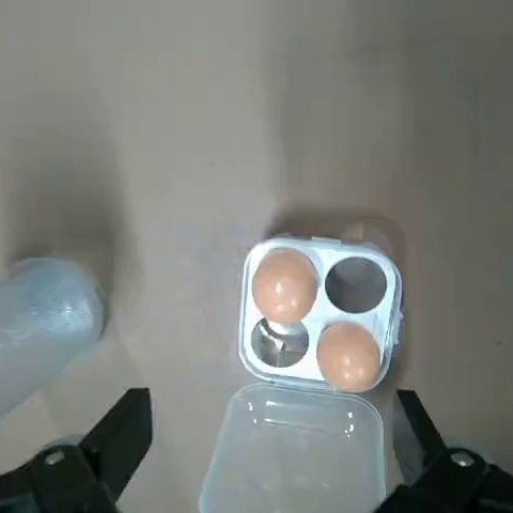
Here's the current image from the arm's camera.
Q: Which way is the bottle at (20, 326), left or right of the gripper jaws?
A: Left
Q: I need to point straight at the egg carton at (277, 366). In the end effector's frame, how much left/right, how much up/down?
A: 0.7cm left; 3.8cm down
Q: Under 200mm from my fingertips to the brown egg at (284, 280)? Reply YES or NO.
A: YES
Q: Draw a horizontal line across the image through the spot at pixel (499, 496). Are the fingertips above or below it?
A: Above
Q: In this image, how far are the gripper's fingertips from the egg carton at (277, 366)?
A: ~13.4cm
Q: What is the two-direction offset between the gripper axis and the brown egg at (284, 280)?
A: 0.1cm left; 2.8cm up
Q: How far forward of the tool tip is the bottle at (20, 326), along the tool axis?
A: ~9.4cm
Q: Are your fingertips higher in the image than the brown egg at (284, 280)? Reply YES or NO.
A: NO
